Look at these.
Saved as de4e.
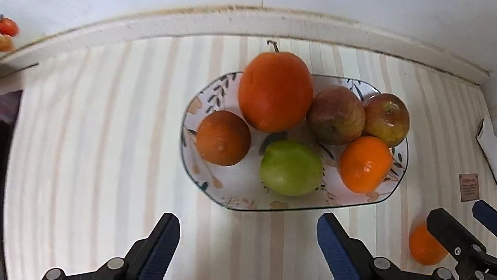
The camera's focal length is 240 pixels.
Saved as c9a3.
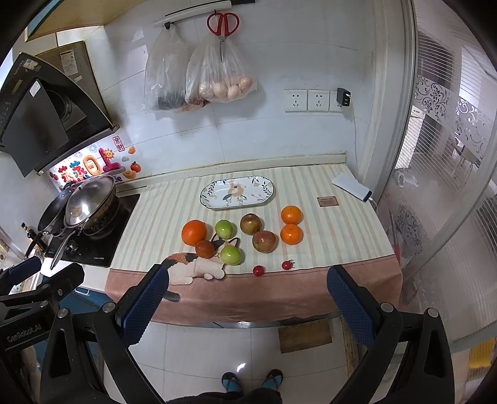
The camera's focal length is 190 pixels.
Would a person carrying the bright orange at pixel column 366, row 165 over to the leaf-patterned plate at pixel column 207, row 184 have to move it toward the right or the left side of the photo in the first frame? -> left
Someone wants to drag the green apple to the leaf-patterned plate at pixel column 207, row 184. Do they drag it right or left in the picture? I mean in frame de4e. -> left
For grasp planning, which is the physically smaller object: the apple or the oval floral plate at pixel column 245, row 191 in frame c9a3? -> the apple
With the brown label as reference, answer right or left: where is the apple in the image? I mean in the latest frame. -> left
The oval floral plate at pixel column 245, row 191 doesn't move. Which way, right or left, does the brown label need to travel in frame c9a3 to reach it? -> left
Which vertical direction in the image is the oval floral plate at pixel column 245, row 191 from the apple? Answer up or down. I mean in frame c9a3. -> up
